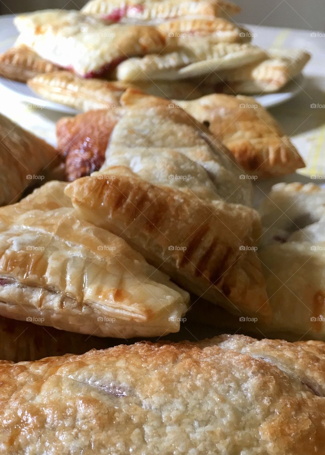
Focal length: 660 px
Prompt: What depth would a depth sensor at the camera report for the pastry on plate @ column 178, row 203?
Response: 281mm

